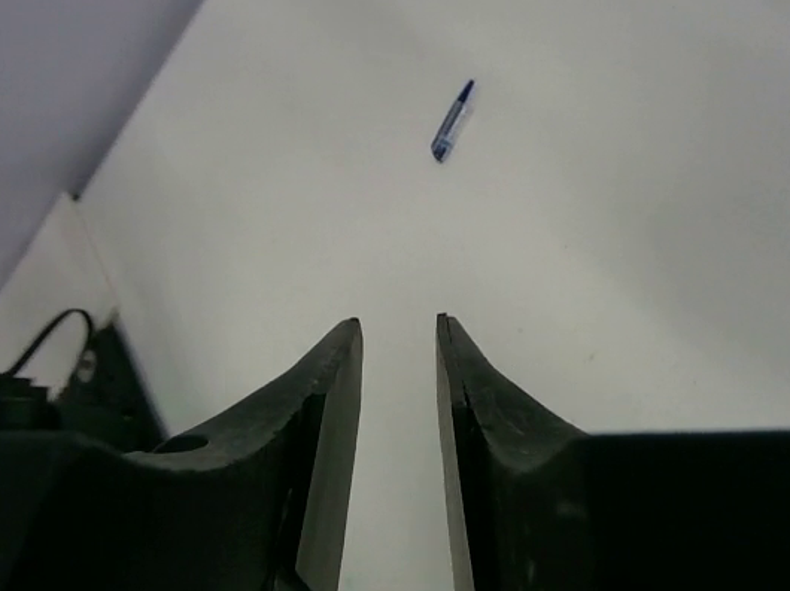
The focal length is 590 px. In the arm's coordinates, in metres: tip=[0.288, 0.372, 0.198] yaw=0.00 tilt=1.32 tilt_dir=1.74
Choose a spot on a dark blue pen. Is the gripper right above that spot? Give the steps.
Dark blue pen: at (443, 142)
Where the gripper would land: (602, 404)
Error right in the picture ≈ -0.074 m
Error up in the picture ≈ 0.163 m
Picture right, in the arm's axes = (cos(yaw), sin(yaw)) = (cos(0.00), sin(0.00)) = (1.000, 0.000)
Picture up, in the arm's axes = (-sin(yaw), cos(yaw)) = (0.000, 1.000)
Move = error right * picture right + error up * picture up = -0.074 * (1.000, 0.000) + 0.163 * (0.000, 1.000) = (-0.074, 0.163) m
Target = tip + move = (0.288, 0.372) + (-0.074, 0.163) = (0.214, 0.535) m
Length of the move = sqrt((-0.074)^2 + 0.163^2) = 0.179 m
Lined up (within 0.02 m)? 0.179 >= 0.02, so no
